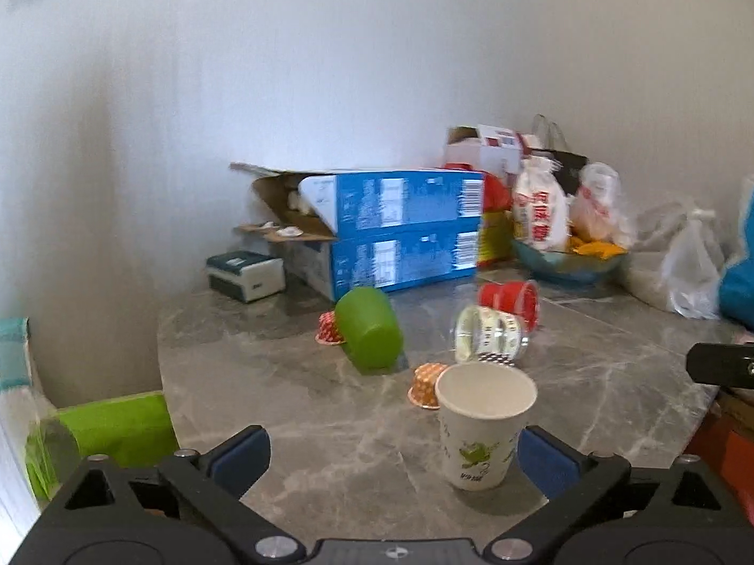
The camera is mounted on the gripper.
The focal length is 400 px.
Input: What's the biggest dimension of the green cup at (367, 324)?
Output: 4.0 inches
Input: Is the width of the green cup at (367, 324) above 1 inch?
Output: Yes
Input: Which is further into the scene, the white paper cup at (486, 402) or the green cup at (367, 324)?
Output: The green cup
